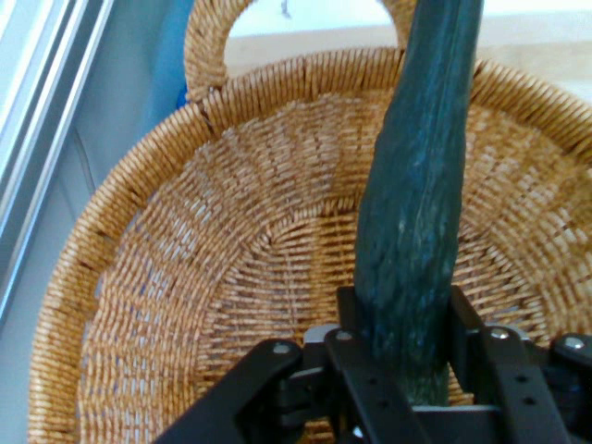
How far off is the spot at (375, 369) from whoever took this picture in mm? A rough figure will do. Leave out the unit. 115
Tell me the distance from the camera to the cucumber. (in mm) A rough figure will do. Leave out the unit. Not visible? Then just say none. 156
